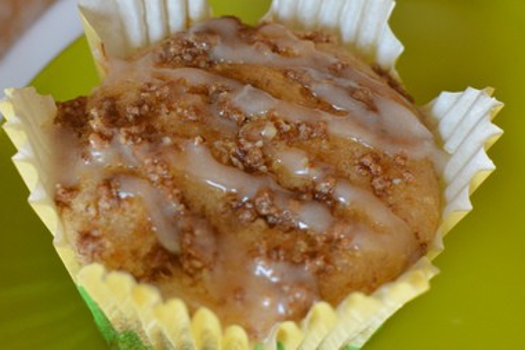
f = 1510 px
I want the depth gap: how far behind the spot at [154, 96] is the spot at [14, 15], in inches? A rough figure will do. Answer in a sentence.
From the viewpoint, the spot at [14, 15] is farther than the spot at [154, 96] by approximately 4 in.
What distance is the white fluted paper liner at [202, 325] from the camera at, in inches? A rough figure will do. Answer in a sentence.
The depth of the white fluted paper liner at [202, 325] is 11 in.
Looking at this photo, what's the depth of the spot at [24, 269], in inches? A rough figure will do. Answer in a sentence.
The spot at [24, 269] lies at roughly 13 in from the camera.
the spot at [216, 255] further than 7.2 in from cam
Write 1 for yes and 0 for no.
1
